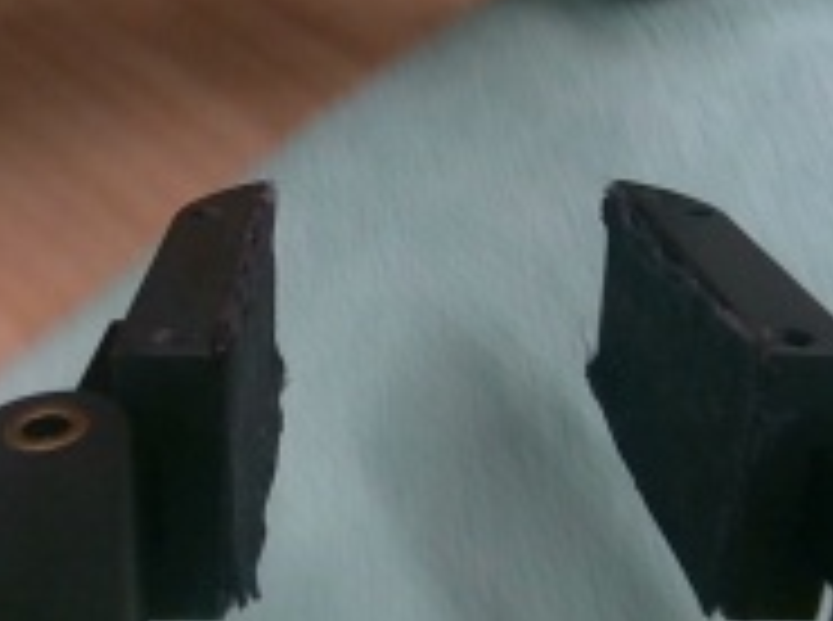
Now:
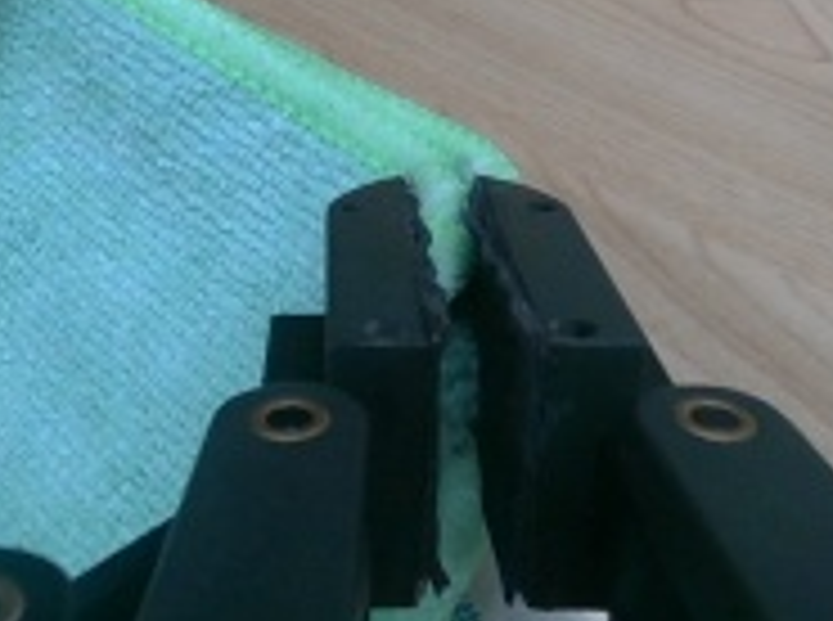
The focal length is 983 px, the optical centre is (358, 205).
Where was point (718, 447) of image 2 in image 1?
on the gripper
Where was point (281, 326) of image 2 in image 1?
on the gripper
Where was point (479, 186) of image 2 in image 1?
on the gripper
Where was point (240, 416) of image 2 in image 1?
on the gripper
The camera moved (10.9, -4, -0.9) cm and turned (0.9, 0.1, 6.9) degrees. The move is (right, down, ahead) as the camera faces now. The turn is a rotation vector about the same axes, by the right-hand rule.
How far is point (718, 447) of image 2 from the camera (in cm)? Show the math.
In image 1: it moves with the camera, so can't triangulate
Estimated depth ≈ 6.7 cm
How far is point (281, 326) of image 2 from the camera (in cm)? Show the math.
In image 1: it moves with the camera, so can't triangulate
Estimated depth ≈ 8.5 cm
